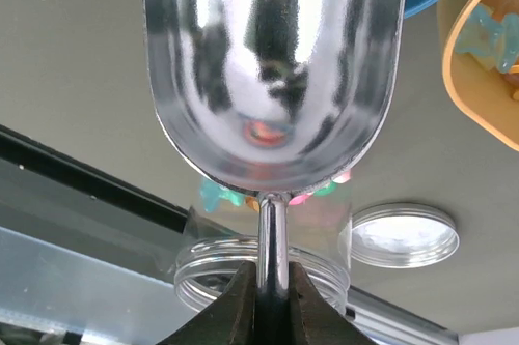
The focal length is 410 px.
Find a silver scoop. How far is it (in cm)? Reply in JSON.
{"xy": [273, 50], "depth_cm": 9.1}
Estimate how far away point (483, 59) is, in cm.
15.4
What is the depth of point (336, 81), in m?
0.096
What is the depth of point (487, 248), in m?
0.333
